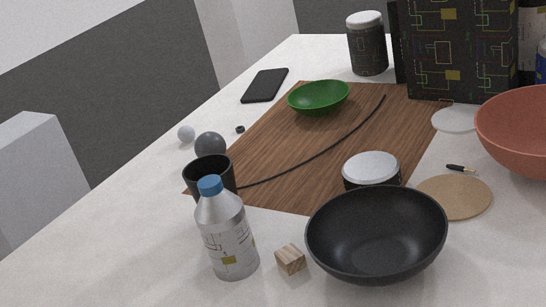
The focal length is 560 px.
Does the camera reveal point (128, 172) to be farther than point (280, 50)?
No

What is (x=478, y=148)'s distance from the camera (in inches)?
33.57

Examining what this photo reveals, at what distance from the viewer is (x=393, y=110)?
1.013 meters

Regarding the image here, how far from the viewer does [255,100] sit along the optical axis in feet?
3.838

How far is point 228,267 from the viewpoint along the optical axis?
710 mm

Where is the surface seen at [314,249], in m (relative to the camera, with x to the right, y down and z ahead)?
(0.051, 0.118, 0.691)

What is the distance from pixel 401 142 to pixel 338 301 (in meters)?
0.349

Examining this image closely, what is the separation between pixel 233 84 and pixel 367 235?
2.125 ft

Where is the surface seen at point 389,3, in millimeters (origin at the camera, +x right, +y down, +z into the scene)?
(211, -273, 1017)

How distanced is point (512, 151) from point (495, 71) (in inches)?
10.04

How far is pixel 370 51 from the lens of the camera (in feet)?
3.689

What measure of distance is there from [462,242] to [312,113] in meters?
0.413

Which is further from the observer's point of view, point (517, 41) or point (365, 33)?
point (365, 33)

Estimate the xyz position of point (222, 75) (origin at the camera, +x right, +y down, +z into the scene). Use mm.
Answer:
(-229, -353, 2547)

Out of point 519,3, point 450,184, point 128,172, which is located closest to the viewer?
point 450,184

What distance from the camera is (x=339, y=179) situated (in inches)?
34.08

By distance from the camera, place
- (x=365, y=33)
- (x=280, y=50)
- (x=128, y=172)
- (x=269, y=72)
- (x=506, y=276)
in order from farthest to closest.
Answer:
(x=280, y=50) > (x=269, y=72) > (x=365, y=33) > (x=128, y=172) > (x=506, y=276)

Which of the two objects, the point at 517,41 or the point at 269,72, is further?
the point at 269,72

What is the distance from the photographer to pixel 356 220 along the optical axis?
29.41 inches

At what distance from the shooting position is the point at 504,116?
837mm

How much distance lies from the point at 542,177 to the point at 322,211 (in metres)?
0.284

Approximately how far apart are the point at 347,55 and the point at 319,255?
69.7cm

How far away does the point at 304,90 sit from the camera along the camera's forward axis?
43.69 inches
